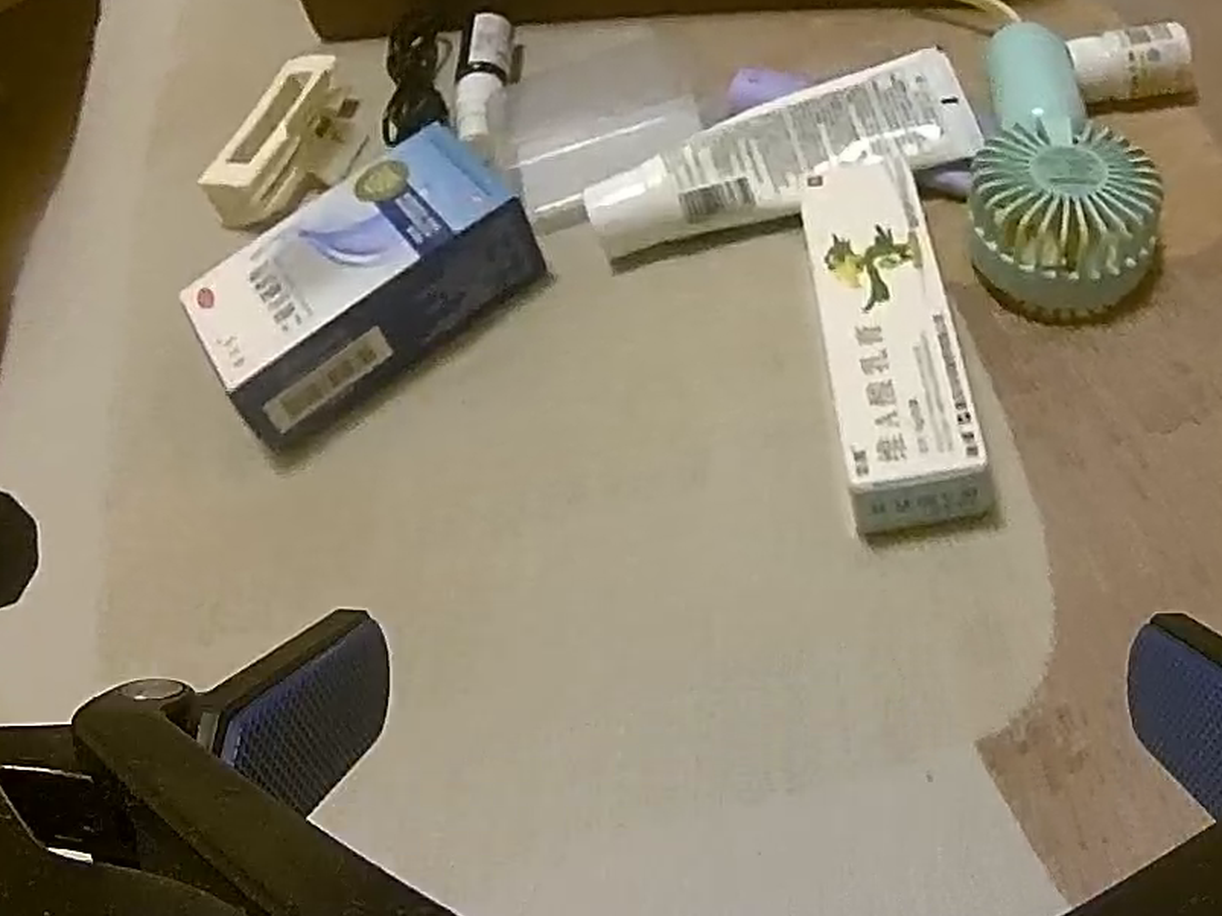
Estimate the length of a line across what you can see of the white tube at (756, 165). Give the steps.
Physical span ≈ 14.0 cm
Opposite edges: (588, 223), (963, 96)
Apparent span = √((963 - 588)² + (223 - 96)²) = 396 px
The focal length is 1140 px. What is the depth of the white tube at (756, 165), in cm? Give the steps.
Depth = focal length · physical span / apparent span = 1140 · 14.0 / 396 = 40.3 cm
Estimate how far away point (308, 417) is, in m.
0.382
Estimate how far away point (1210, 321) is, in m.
0.349
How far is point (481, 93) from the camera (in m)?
0.457
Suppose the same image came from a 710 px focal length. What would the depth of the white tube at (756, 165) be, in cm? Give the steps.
Depth = focal length · physical span / apparent span = 710 · 14.0 / 396 = 25.1 cm
